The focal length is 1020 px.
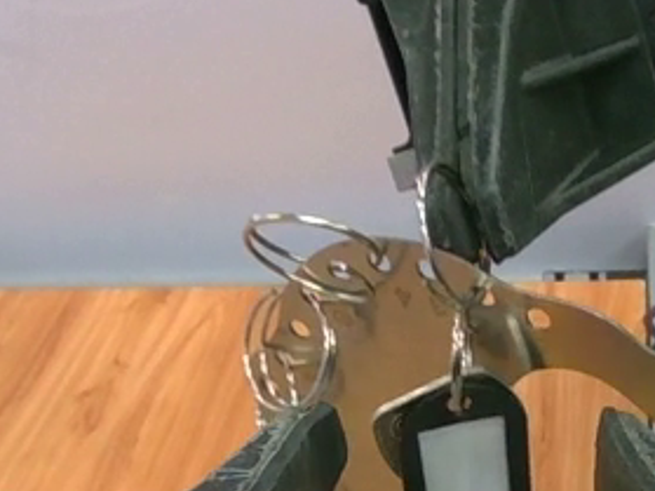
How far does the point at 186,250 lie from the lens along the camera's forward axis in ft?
3.269

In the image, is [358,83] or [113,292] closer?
[358,83]

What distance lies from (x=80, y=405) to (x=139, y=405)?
0.050 meters

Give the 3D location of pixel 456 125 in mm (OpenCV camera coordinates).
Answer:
(22, -20, 169)

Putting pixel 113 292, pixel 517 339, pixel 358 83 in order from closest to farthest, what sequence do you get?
pixel 517 339 → pixel 358 83 → pixel 113 292

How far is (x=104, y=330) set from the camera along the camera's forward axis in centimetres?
90.0

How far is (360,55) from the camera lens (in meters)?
0.839

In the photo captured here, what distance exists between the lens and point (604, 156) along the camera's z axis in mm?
209

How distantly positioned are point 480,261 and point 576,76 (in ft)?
0.208

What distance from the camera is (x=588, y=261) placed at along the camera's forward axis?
883mm

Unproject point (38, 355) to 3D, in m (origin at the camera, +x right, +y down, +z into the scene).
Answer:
(-0.239, 0.094, 0.887)

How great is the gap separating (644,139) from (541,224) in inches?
2.23

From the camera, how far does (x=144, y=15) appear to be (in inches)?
34.13

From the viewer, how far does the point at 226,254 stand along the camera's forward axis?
988 mm

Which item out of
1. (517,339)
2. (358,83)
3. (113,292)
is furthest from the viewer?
(113,292)

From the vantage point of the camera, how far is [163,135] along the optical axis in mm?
930

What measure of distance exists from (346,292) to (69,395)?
2.331 ft

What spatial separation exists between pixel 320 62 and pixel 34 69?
25.4 cm

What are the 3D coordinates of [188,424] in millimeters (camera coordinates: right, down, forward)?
(-102, 135, 776)

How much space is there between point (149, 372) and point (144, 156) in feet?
0.690

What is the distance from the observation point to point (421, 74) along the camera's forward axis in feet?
0.592

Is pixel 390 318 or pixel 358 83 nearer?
pixel 390 318
